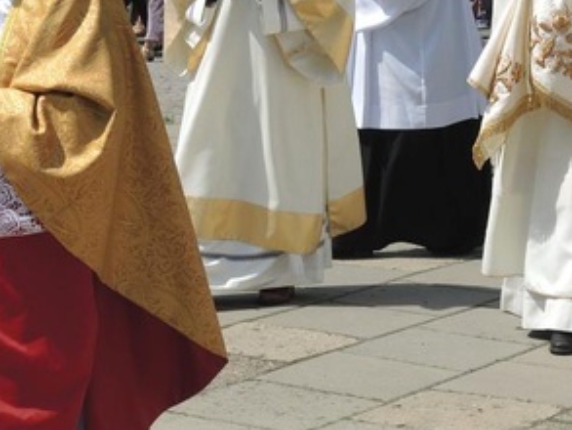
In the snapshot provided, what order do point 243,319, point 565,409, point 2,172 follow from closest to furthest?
1. point 2,172
2. point 565,409
3. point 243,319

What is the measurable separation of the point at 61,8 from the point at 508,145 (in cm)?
342

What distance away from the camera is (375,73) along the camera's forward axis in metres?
9.33

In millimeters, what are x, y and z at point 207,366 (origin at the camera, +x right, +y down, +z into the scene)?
(-172, 334, 4644)

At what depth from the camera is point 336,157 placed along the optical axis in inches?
333

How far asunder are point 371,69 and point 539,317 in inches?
85.0

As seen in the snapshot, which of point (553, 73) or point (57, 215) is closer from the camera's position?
point (57, 215)

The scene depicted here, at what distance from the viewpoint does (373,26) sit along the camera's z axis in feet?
29.8

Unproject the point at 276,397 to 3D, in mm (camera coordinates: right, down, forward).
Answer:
(-31, 584, 6728)

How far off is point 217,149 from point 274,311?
67 cm

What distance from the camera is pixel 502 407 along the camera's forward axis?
21.8ft

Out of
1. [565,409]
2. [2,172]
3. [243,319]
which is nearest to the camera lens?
[2,172]

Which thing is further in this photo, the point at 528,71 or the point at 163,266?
the point at 528,71

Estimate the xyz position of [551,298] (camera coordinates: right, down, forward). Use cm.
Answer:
(94, 29, 744)

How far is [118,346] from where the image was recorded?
15.0 feet

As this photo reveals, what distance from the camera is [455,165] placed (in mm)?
9366

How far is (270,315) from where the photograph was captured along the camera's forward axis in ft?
26.5

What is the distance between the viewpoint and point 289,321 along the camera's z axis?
7948 mm

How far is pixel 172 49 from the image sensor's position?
8324mm

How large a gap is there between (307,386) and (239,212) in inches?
57.3

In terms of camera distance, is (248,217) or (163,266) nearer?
(163,266)

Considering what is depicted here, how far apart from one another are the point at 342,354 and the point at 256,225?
987mm

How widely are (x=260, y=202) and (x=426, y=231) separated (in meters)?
1.37
